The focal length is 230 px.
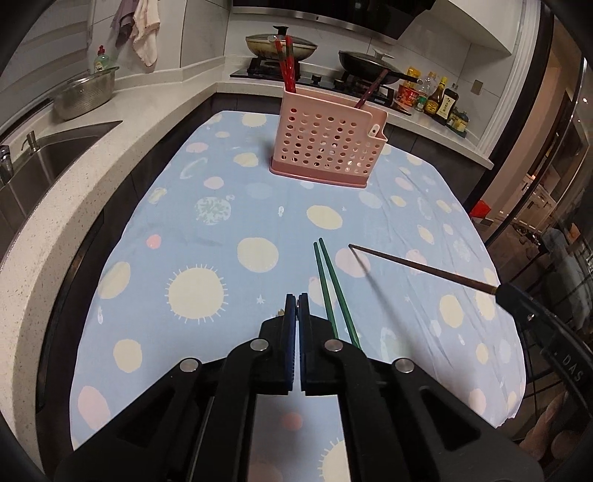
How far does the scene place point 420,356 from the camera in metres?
0.215

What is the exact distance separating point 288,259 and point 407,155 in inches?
20.01

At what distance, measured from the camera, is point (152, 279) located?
0.694ft

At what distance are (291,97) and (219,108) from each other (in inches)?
21.79

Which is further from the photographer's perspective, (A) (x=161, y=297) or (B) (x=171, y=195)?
(B) (x=171, y=195)

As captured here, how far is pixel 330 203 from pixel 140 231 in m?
0.281

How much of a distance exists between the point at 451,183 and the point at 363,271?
1011mm

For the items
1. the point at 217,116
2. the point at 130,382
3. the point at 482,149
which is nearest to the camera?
the point at 130,382

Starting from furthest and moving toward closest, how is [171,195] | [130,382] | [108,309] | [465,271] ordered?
[465,271], [171,195], [108,309], [130,382]

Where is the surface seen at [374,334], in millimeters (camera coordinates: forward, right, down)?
(226, 85, 104)

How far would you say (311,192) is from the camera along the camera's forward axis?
1.199 ft

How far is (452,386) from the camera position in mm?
188

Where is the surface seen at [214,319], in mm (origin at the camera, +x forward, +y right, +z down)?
(205, -81, 77)

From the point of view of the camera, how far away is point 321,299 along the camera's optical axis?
244 millimetres

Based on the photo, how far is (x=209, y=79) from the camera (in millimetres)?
618

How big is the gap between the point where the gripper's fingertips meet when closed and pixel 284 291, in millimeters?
114

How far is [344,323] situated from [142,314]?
21.4 cm

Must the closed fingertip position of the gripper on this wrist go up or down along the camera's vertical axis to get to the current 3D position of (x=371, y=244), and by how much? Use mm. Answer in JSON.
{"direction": "up", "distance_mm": 29}

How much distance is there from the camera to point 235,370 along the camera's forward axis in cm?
6.4

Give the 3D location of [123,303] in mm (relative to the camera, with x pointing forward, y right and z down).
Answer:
(184, -183, 67)

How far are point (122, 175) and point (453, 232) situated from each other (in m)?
0.612

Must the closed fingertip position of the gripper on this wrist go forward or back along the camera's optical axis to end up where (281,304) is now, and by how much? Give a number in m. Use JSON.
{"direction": "forward", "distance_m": 0.101}

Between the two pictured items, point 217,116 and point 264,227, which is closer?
point 264,227

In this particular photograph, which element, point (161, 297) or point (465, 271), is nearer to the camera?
point (161, 297)

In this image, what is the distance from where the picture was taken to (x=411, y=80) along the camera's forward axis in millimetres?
604

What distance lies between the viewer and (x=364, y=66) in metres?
0.733

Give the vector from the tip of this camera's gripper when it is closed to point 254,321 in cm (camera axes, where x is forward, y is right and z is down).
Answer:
(8.2, -4.2, 4.5)
